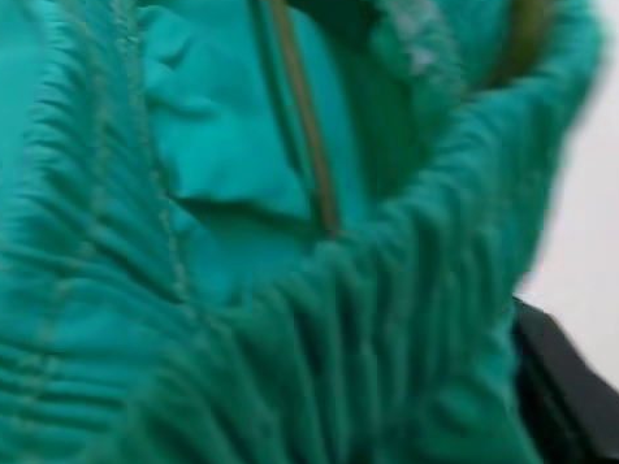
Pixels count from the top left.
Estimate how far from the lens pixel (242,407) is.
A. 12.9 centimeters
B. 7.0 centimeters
B.
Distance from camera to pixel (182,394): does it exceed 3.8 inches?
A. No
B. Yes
A.
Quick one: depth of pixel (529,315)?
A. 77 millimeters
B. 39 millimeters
A.
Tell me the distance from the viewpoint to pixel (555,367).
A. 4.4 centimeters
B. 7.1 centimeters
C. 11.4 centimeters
B.
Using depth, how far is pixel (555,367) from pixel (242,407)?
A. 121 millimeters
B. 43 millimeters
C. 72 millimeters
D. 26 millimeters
B.
